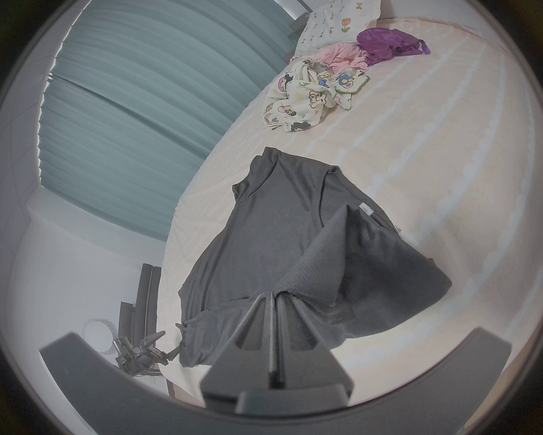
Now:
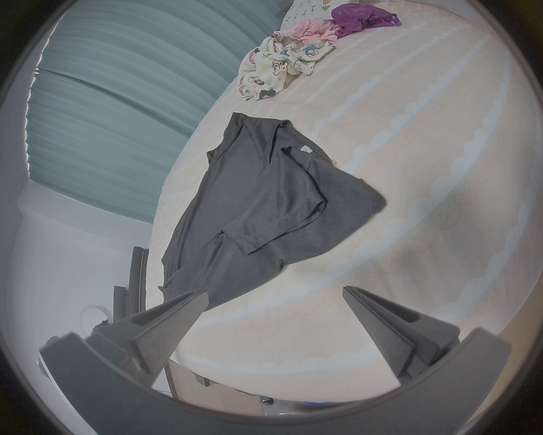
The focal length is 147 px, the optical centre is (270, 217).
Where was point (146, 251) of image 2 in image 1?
[156, 269]
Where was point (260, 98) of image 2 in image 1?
[292, 130]
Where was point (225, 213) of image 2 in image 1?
[264, 266]
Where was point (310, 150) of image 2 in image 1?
[371, 211]
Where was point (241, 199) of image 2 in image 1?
[285, 254]
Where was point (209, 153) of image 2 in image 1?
[234, 186]
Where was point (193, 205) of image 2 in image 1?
[219, 244]
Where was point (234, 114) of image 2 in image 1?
[267, 148]
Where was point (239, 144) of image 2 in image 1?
[274, 184]
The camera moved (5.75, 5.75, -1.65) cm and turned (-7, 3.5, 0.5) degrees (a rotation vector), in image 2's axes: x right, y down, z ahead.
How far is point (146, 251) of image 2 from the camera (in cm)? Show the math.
In image 1: (156, 269)
Lens distortion: too large to triangulate
Depth by eye ≈ 180.9 cm
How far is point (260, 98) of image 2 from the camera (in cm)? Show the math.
In image 1: (292, 130)
Lens distortion: too large to triangulate
Depth by eye ≈ 31.0 cm
